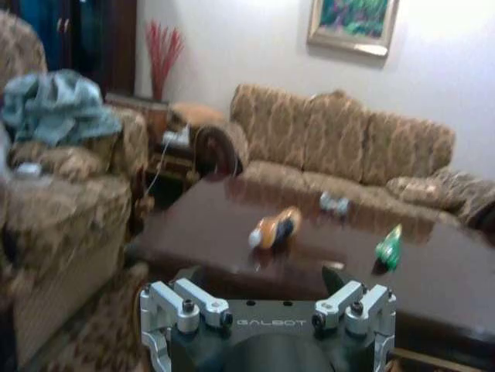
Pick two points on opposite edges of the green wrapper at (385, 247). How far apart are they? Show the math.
Physical size ≈ 7.6 cm
Opposite edges: (376, 247), (400, 248)
Apparent size = √((400 - 376)² + (248 - 247)²) = 24 px
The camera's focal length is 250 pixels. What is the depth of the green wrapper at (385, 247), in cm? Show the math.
Distance = focal length · physical size / apparent size = 250 · 7.6 / 24 = 79.2 cm
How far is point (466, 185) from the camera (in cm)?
189.0
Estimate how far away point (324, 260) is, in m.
0.74
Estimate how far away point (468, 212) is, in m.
1.75
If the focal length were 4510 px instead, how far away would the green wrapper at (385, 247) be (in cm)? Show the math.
Distance = focal length · physical size / apparent size = 4510 · 7.6 / 24 = 1428.2 cm
